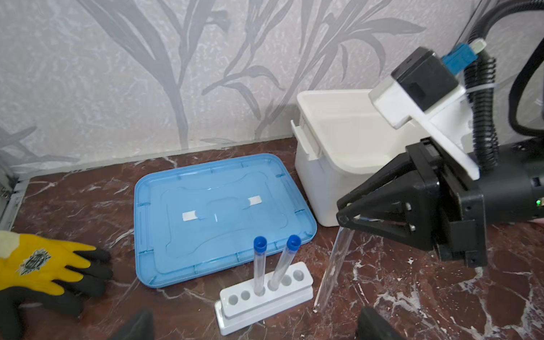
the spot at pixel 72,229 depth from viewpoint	0.426 m
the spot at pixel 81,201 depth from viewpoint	0.469 m
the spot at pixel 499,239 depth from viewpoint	0.544 m
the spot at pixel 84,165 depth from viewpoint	0.541 m
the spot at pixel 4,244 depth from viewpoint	0.364 m
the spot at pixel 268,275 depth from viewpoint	0.368 m
